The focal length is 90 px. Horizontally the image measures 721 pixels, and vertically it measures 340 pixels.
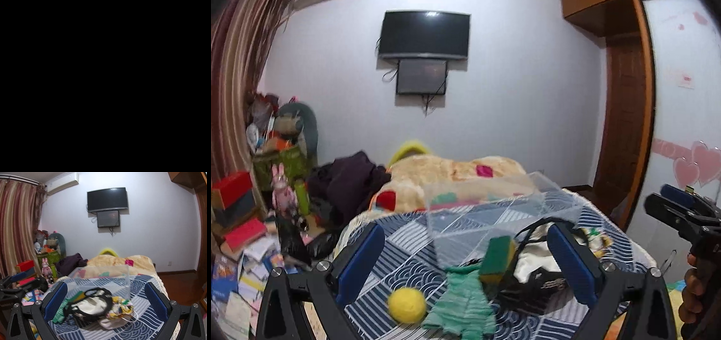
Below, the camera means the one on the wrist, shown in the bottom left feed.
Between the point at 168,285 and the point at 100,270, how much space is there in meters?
1.519

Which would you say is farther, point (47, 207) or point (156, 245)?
point (47, 207)

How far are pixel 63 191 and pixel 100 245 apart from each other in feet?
5.138

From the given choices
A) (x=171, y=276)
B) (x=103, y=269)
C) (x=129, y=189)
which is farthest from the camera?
(x=171, y=276)

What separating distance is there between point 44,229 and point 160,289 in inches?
98.23

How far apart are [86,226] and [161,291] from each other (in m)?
1.681

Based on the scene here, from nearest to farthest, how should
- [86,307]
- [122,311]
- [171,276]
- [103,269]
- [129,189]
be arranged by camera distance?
[122,311], [86,307], [103,269], [129,189], [171,276]

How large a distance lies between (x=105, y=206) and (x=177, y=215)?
4.722 feet

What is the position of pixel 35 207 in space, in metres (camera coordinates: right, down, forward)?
(-1.630, -1.167, 1.505)

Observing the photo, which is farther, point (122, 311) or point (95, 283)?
point (95, 283)

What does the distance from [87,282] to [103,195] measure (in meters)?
1.569

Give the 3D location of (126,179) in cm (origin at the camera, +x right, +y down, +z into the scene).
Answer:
(42.7, -148.3, 129.2)

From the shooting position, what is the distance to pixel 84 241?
5.881 feet

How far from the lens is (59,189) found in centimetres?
154.4

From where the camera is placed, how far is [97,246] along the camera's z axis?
176.3cm

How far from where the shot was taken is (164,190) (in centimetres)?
117.3

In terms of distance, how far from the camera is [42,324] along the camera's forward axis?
0.133 ft

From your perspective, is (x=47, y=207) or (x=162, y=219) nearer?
(x=162, y=219)

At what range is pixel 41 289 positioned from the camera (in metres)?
0.643

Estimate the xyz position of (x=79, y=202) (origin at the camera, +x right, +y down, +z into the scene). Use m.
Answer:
(-0.491, -1.074, 1.599)

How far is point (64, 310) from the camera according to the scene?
0.216 meters

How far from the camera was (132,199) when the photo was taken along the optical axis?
1.392 meters

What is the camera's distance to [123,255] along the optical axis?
5.598 ft
